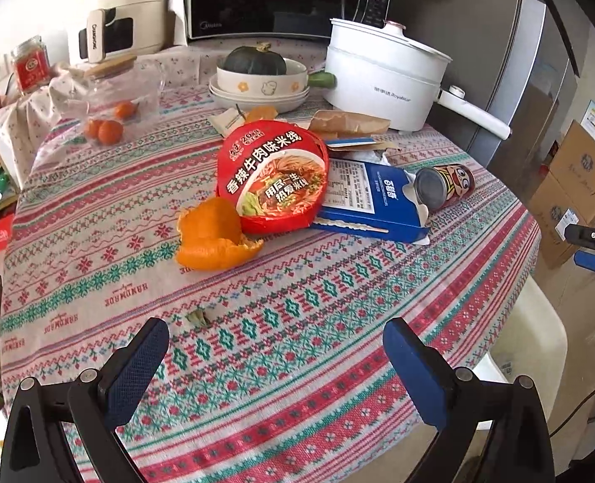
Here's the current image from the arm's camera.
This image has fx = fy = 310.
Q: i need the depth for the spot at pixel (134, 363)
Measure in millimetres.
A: It's about 64 millimetres away.
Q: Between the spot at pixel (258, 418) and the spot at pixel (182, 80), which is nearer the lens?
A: Going with the spot at pixel (258, 418).
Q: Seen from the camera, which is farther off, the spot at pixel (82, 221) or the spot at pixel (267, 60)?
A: The spot at pixel (267, 60) lies farther out.
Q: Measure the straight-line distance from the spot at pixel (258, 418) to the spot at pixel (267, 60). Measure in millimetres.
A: It's about 424 millimetres.
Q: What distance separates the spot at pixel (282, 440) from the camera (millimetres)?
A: 128 millimetres.
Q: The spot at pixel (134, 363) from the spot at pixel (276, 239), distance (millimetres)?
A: My estimate is 174 millimetres.
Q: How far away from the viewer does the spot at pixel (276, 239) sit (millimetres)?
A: 229 millimetres, roughly.
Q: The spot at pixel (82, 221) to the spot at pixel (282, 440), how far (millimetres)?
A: Around 276 millimetres.
